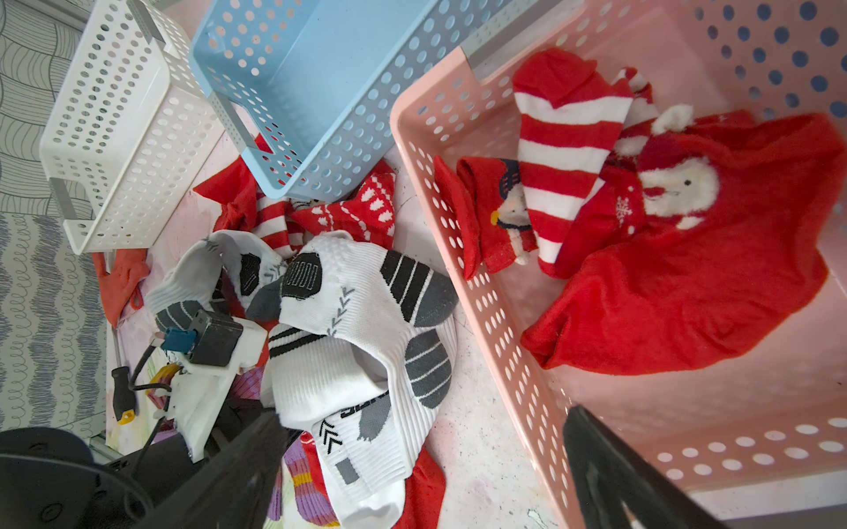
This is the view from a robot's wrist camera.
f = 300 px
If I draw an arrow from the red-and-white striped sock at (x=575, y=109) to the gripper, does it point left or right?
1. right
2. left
2
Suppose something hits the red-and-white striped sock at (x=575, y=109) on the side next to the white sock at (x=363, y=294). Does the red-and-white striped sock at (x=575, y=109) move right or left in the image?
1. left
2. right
2
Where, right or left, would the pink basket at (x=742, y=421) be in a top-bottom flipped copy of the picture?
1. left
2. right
2
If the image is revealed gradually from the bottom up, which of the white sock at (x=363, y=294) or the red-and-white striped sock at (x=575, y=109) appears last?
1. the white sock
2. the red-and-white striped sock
2
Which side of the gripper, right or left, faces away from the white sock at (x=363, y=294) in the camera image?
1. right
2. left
1
